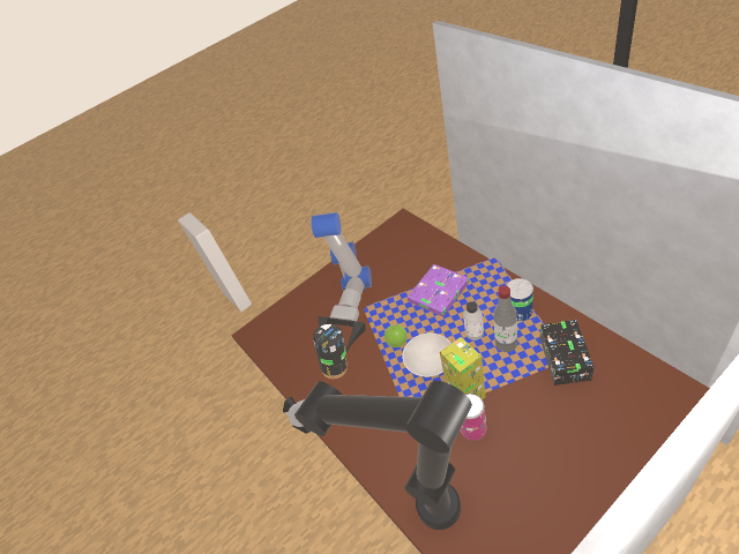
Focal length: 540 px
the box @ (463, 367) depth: 1.25 m
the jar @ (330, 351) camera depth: 1.33 m
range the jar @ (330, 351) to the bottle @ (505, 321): 0.46 m
